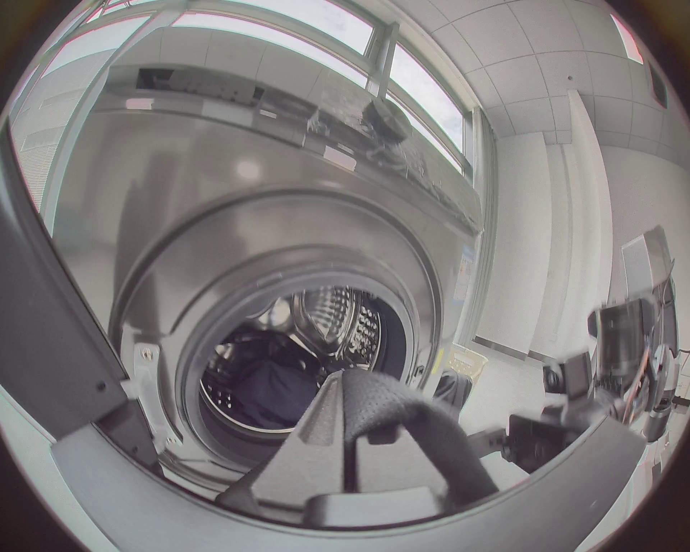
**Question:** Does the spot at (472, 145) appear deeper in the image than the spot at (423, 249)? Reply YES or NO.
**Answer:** YES

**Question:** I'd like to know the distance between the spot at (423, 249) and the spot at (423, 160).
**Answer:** 4.7 in

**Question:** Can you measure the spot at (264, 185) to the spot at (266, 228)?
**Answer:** 1.4 in

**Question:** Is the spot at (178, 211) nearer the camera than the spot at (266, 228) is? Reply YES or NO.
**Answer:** YES

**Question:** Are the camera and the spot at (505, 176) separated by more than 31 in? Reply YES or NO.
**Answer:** YES

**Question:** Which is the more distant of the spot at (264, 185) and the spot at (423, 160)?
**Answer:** The spot at (423, 160)

